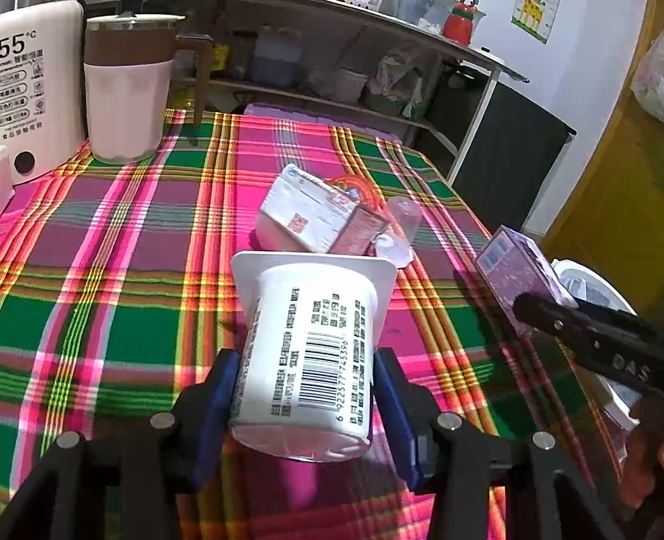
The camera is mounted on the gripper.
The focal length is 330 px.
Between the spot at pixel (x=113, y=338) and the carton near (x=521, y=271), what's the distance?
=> Approx. 0.240m.
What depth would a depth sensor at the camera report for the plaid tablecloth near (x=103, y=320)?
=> Approx. 0.140m.
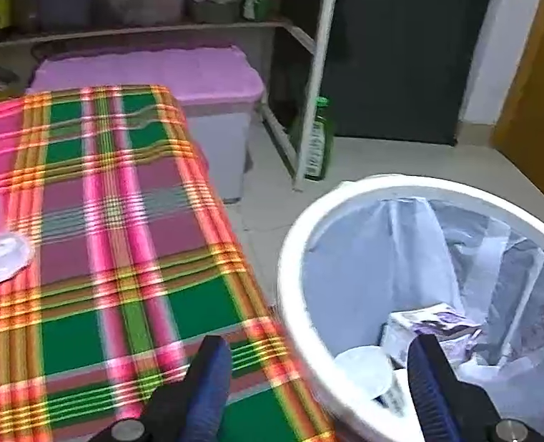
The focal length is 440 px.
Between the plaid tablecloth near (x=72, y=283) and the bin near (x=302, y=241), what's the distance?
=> Approx. 0.142m.
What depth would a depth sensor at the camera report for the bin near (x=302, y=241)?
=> Approx. 0.272m.
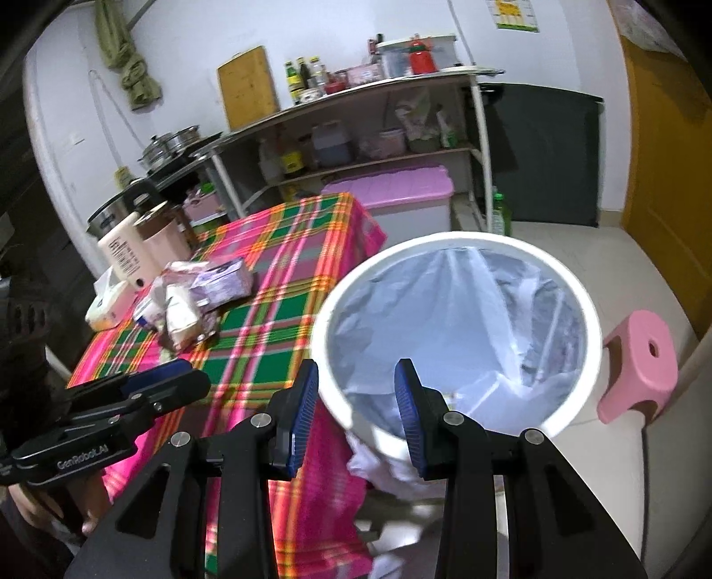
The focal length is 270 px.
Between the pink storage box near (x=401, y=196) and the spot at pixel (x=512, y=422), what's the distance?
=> Approx. 0.799m.
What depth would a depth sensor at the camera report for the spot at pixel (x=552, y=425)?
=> Approx. 0.116m.
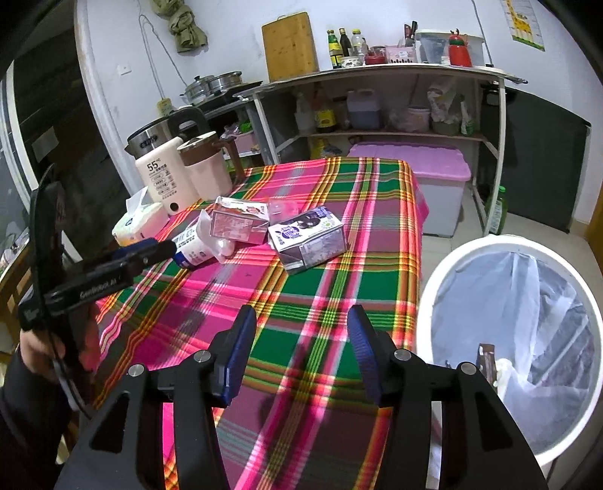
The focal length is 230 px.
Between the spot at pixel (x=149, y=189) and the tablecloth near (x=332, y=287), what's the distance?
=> Approx. 0.447m.
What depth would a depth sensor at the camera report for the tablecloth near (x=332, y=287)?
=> Approx. 0.218m.
